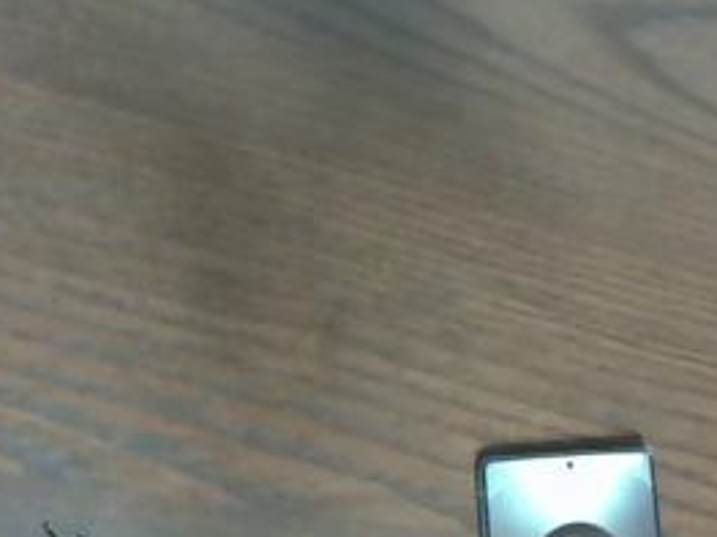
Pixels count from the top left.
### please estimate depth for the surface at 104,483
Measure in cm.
Its depth is about 32.6cm.

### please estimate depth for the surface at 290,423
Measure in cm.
Its depth is about 34.4cm.

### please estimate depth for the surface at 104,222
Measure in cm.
Its depth is about 35.0cm.

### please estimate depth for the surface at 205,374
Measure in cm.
Its depth is about 34.3cm.

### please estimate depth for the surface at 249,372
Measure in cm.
Its depth is about 34.6cm.

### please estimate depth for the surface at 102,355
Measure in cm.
Its depth is about 33.7cm.

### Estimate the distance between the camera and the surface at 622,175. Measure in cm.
Approximately 40.3cm.

